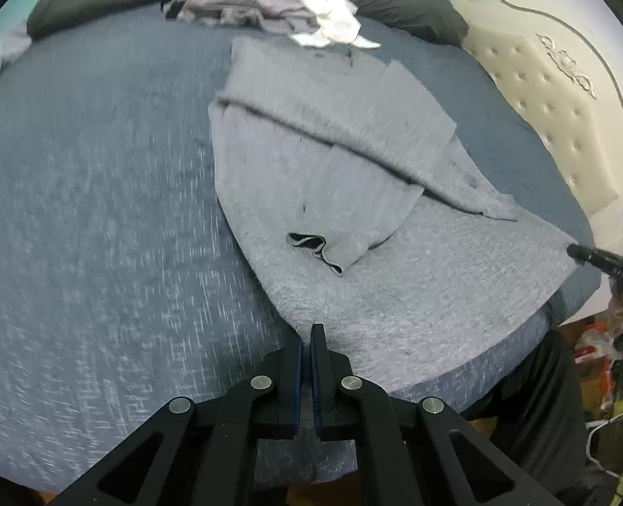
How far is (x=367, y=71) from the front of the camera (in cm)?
45.9

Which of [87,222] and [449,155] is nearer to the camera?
[87,222]

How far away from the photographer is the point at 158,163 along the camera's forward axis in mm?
249

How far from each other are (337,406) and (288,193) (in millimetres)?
236

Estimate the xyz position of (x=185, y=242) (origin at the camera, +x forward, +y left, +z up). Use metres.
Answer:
(0.228, 0.118, 0.010)

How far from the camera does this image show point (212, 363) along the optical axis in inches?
7.52

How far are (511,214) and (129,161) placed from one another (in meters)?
0.62

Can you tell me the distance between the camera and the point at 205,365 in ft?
0.62

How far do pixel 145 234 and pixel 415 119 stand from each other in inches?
18.15

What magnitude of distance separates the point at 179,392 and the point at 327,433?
16.7 centimetres

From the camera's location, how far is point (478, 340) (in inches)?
10.21

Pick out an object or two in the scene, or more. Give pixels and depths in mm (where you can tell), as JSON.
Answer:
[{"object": "blue bedspread", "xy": [88, 224], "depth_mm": 198}, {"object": "grey long-sleeved sweater", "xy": [345, 173], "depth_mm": 308}, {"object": "cream tufted headboard", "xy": [560, 110]}]

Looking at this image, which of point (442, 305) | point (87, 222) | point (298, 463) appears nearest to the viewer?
point (298, 463)

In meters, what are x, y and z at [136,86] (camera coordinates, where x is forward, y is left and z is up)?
(0.287, 0.273, 0.266)

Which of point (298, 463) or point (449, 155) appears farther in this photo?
point (449, 155)

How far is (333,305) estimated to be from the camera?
0.23 m

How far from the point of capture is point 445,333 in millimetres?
253

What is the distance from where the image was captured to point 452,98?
22.76 inches
